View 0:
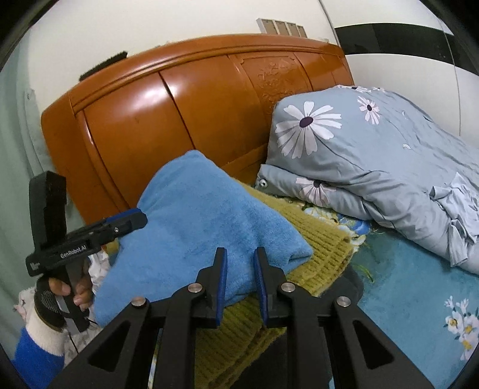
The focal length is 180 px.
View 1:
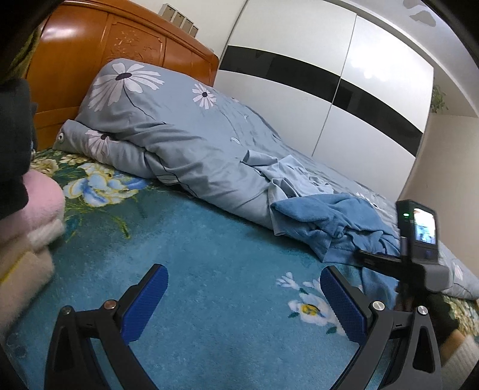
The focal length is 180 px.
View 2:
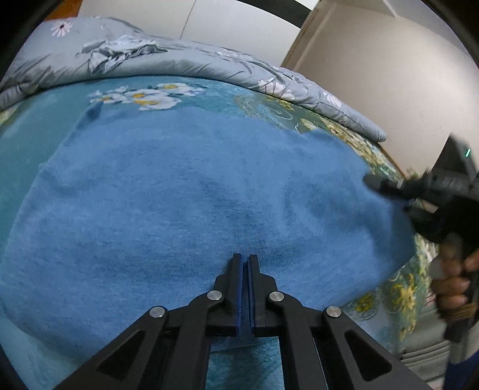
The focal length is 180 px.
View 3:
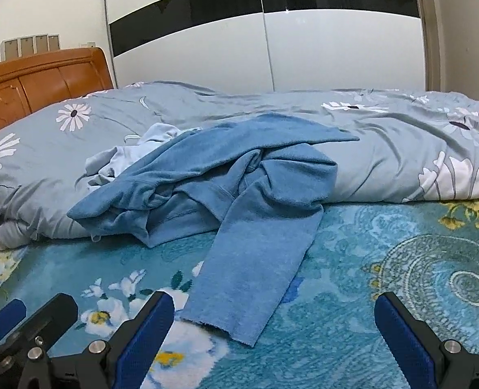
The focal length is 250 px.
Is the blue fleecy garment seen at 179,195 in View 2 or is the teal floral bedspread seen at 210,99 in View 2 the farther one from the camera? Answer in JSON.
{"value": "teal floral bedspread"}

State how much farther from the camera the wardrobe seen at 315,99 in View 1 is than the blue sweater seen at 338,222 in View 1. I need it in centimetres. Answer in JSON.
{"value_cm": 99.5}

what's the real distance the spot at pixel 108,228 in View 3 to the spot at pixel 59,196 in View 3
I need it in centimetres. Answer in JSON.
{"value_cm": 18.3}

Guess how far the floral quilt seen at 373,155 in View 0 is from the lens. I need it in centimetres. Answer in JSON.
{"value_cm": 39.2}

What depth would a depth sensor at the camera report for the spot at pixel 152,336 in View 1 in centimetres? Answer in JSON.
{"value_cm": 11.5}

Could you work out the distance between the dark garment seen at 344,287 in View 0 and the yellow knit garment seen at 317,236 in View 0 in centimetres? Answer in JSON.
{"value_cm": 6.7}

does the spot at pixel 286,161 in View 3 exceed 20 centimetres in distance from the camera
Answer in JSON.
{"value": true}

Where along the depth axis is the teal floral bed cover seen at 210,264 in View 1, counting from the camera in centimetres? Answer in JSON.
{"value_cm": 21.3}

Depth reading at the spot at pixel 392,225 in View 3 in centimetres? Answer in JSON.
{"value_cm": 21.9}

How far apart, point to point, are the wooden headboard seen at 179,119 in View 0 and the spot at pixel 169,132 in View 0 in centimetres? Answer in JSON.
{"value_cm": 4.9}

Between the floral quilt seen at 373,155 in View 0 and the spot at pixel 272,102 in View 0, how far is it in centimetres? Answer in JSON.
{"value_cm": 43.0}

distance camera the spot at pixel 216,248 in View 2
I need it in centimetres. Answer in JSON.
{"value_cm": 11.5}

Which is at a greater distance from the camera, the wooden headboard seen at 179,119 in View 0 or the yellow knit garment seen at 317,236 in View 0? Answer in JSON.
{"value": "wooden headboard"}

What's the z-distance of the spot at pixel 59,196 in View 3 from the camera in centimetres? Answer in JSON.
{"value_cm": 36.7}

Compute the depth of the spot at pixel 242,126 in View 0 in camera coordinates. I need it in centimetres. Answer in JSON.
{"value_cm": 60.1}

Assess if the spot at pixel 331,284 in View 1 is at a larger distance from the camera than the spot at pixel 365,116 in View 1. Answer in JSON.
{"value": false}

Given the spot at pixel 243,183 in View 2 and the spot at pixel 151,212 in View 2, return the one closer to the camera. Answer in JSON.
{"value": "spot at pixel 151,212 in View 2"}

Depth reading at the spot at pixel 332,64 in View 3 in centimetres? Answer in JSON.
{"value_cm": 131.2}

